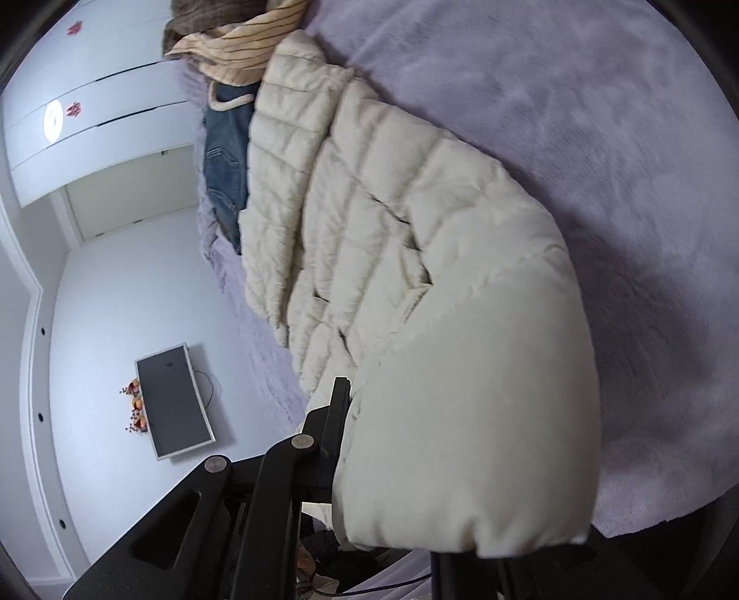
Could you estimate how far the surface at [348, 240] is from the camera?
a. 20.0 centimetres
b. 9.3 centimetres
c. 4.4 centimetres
a. 20.0 centimetres
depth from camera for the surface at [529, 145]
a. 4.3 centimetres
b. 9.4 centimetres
b. 9.4 centimetres
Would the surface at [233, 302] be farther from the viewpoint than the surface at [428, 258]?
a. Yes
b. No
a. Yes
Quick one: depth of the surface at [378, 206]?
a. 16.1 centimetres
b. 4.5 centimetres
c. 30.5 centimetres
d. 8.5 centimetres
a. 16.1 centimetres
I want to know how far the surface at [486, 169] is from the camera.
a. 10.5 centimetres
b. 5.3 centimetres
a. 10.5 centimetres
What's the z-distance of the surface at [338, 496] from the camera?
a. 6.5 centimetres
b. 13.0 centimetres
a. 6.5 centimetres
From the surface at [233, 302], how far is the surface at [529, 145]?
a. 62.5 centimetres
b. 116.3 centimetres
b. 116.3 centimetres
